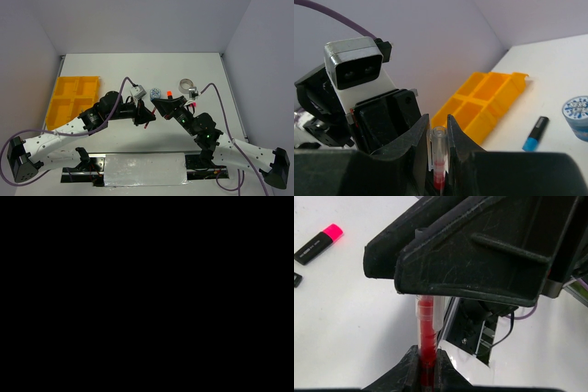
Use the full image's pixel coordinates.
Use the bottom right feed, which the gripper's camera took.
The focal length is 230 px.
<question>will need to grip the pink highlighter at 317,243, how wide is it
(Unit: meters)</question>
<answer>0.027 m</answer>
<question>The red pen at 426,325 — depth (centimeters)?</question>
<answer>11.2 cm</answer>
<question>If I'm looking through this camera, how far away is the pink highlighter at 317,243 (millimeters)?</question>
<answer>400 mm</answer>
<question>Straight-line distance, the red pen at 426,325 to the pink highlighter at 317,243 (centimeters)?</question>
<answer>38.7 cm</answer>
